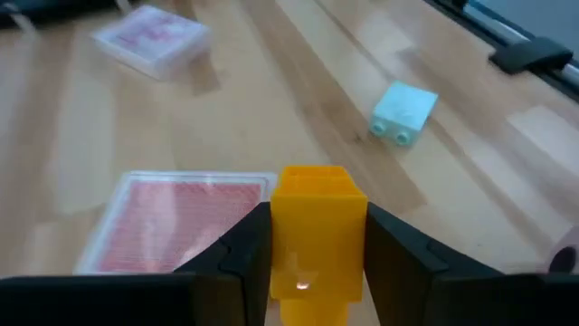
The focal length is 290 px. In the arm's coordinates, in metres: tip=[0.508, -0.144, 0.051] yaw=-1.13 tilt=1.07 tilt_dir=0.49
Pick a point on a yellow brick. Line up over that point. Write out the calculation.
Yellow brick: pixel (315, 237)
Going straight down, the gripper lands at: (318, 216)
Offset right in the picture ≈ -0.001 m
Offset up in the picture ≈ -0.015 m
Picture right, in the arm's axes = (cos(yaw), sin(yaw)) = (cos(-1.13), sin(-1.13)) = (0.427, -0.904)
Picture up, in the arm's axes = (-sin(yaw), cos(yaw)) = (0.904, 0.427)
Move = offset right × picture right + offset up × picture up = -0.001 × (0.427, -0.904) + (-0.015) × (0.904, 0.427) = (-0.014, -0.006) m
Goal = tip + move = (0.508, -0.144) + (-0.014, -0.006) = (0.494, -0.150) m
Distance to move = √((-0.014)² + (-0.006)²) = 0.015 m
Lined up already (within 0.02 m)? 0.015 < 0.02, so yes
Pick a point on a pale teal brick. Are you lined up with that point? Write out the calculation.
Pale teal brick: pixel (403, 112)
Going straight down, the gripper lands at: (318, 216)
Offset right in the picture ≈ 0.060 m
Offset up in the picture ≈ 0.094 m
Picture right, in the arm's axes = (cos(yaw), sin(yaw)) = (cos(-1.13), sin(-1.13)) = (0.427, -0.904)
Picture up, in the arm's axes = (-sin(yaw), cos(yaw)) = (0.904, 0.427)
Move = offset right × picture right + offset up × picture up = 0.060 × (0.427, -0.904) + 0.094 × (0.904, 0.427) = (0.111, -0.014) m
Goal = tip + move = (0.508, -0.144) + (0.111, -0.014) = (0.619, -0.158) m
Distance to move = √(0.111² + (-0.014)²) = 0.112 m
Lined up (within 0.02 m)? 0.112 ≥ 0.02, so no
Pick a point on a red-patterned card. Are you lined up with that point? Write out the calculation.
Red-patterned card: pixel (176, 222)
Going straight down, the gripper lands at: (318, 216)
Offset right in the picture ≈ -0.072 m
Offset up in the picture ≈ 0.018 m (measured in the arm's xy plane; from this camera angle, the point appears below the landing spot)
Picture right, in the arm's axes = (cos(yaw), sin(yaw)) = (cos(-1.13), sin(-1.13)) = (0.427, -0.904)
Picture up, in the arm's axes = (-sin(yaw), cos(yaw)) = (0.904, 0.427)
Move = offset right × picture right + offset up × picture up = -0.072 × (0.427, -0.904) + 0.018 × (0.904, 0.427) = (-0.014, 0.073) m
Goal = tip + move = (0.508, -0.144) + (-0.014, 0.073) = (0.494, -0.071) m
Distance to move = √((-0.014)² + 0.073²) = 0.074 m
Lined up (within 0.02 m)? 0.074 ≥ 0.02, so no
